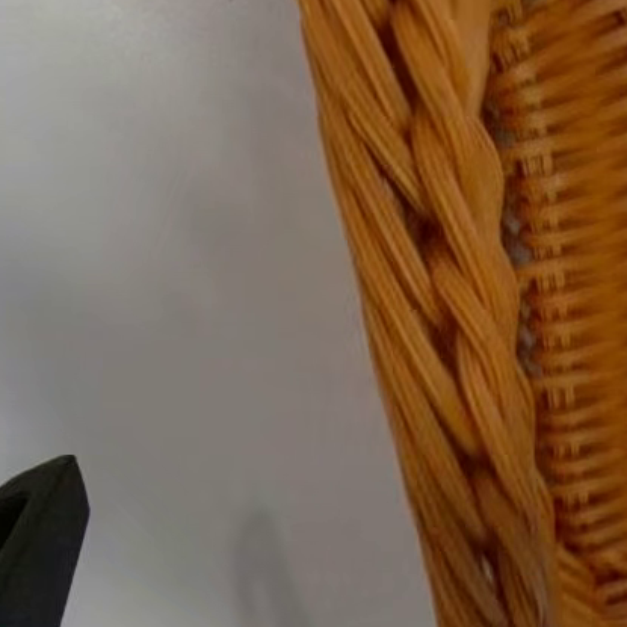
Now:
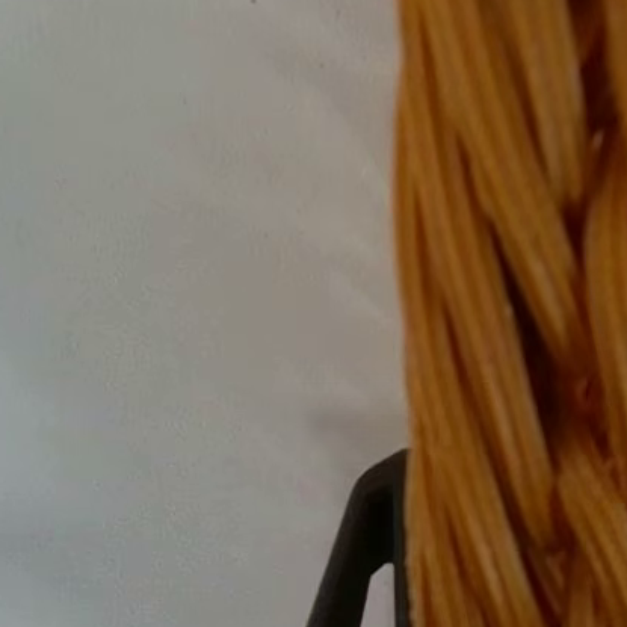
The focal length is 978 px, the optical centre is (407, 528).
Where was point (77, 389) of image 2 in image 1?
[129, 388]
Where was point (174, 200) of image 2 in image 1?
[188, 242]
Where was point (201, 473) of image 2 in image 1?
[225, 448]
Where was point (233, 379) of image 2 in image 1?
[242, 372]
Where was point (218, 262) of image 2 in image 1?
[223, 284]
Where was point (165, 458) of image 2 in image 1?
[197, 437]
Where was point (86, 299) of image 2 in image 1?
[131, 320]
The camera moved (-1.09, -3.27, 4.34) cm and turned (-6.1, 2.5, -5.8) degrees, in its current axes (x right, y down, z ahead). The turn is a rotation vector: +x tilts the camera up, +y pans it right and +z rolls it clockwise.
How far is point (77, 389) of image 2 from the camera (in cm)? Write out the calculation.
Same point in image 1: (129, 388)
Lens distortion: small
With the camera's turn undone = (129, 388) rotated by (6.1, -2.5, 5.8) degrees = (97, 246)
Parallax in y = 246 - 389 = -143 px
Pixels from centre = 246 - 528 = -282 px
Depth = (focal length · move down - pixels from centre · move ahead) / parallax = (978 · (-3.27) - (-282) · 4.34) / (-143) = (-3198.06 - (-1223.88)) / (-143) = -1974.18 / (-143) = 13.8 cm
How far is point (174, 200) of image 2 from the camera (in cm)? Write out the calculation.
Same point in image 1: (188, 242)
Lens distortion: small
With the camera's turn undone = (188, 242) rotated by (6.1, -2.5, 5.8) degrees = (170, 97)
Parallax in y = 97 - 200 = -103 px
Pixels from centre = 97 - 528 = -431 px
Depth = (focal length · move down - pixels from centre · move ahead) / parallax = (978 · (-3.27) - (-431) · 4.34) / (-103) = (-3198.06 - (-1870.54)) / (-103) = -1327.52 / (-103) = 12.9 cm
